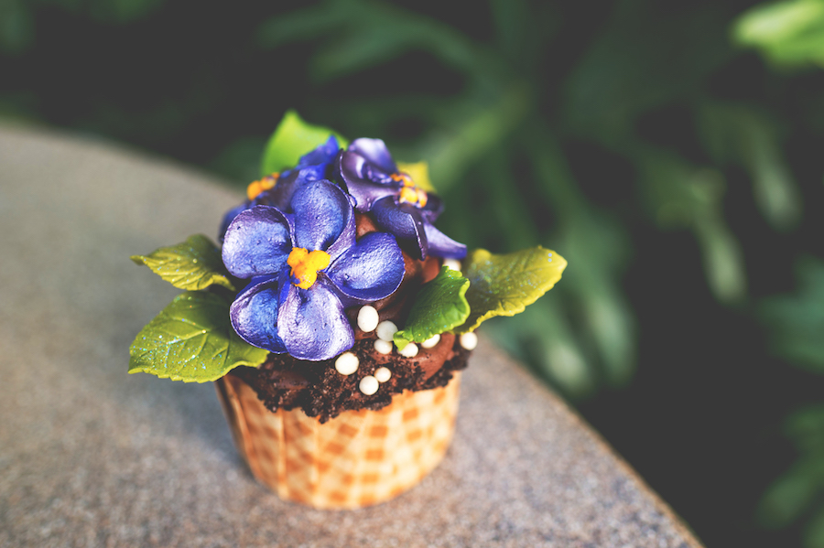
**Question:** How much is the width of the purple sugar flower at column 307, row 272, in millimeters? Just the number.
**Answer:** 38

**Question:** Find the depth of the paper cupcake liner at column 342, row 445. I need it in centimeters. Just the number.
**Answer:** 19.3

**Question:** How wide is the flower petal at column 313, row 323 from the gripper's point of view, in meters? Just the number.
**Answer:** 0.019

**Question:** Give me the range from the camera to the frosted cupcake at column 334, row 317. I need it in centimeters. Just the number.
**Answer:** 16.8

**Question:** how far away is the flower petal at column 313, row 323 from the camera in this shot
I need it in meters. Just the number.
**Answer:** 0.167

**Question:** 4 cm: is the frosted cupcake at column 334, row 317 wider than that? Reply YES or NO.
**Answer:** YES

